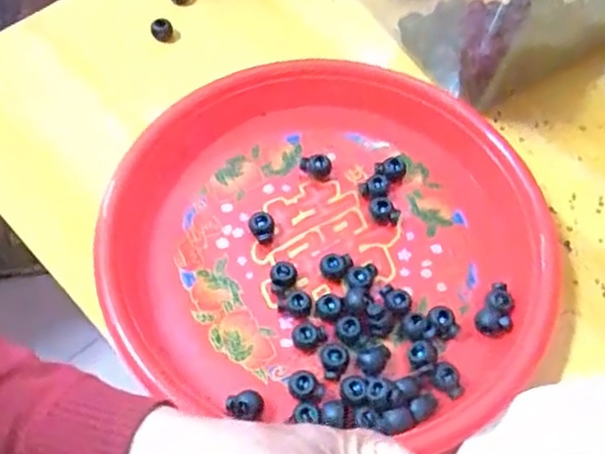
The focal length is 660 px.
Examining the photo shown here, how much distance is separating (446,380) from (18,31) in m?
0.375

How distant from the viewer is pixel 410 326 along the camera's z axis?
0.360m

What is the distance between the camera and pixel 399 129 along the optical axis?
43.2cm

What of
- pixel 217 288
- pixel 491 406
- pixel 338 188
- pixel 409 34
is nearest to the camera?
pixel 491 406

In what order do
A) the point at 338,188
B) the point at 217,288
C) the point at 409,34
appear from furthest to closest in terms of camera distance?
the point at 409,34, the point at 338,188, the point at 217,288

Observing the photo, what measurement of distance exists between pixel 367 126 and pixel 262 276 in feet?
0.415

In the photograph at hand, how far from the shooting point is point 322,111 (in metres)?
0.436

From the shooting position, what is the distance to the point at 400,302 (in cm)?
36.7

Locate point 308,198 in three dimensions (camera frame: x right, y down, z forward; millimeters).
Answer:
(4, -17, 411)

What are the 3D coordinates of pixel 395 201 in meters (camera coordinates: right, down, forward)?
(0.057, -0.016, 0.407)

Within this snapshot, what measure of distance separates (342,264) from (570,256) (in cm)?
14.1

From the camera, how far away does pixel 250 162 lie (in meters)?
0.422

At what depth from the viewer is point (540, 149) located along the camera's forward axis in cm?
44.7

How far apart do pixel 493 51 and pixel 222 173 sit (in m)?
0.182

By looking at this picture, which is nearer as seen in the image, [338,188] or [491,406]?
[491,406]

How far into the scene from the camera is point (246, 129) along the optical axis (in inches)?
16.97

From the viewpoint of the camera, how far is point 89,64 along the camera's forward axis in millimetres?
489

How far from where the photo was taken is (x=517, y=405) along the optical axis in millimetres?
343

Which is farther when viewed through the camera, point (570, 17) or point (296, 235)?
point (570, 17)

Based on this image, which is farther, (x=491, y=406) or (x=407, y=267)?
(x=407, y=267)

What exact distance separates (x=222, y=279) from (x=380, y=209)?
0.103 meters

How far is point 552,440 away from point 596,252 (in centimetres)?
12.6

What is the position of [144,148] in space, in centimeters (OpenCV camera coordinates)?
(-9.5, -4.8, 39.8)
